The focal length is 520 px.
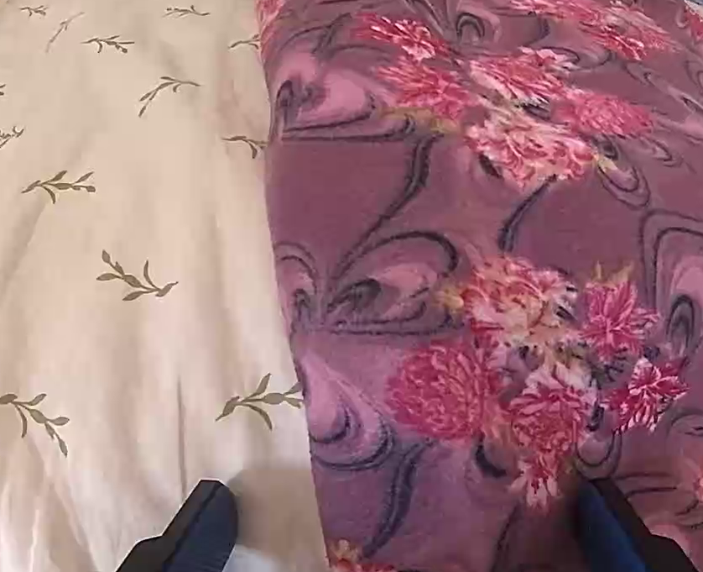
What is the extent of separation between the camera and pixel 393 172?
4.11 inches

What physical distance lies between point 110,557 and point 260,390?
5.7cm

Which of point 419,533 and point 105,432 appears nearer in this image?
point 419,533

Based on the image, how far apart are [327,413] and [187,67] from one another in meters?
0.156

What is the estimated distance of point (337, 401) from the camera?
0.089 meters

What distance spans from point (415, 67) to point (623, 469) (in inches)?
4.19

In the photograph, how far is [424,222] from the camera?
10.1 cm

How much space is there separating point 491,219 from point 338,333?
0.130 feet

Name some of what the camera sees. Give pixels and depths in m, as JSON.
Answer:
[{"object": "cream leaf-print cushion", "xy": [37, 269], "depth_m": 0.135}, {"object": "purple floral garment", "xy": [515, 269], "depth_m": 0.101}]

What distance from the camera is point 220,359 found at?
12.7cm

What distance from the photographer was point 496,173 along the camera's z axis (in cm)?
10.8

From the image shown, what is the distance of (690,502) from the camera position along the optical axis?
0.102 meters

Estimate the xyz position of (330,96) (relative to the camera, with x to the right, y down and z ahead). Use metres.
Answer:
(-0.005, -0.044, 0.114)

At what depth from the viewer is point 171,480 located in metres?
0.112

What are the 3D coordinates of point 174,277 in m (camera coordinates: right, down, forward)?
(-0.049, -0.003, 0.137)

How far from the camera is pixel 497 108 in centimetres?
11.8

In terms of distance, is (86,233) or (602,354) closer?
(602,354)

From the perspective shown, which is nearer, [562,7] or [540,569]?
[540,569]
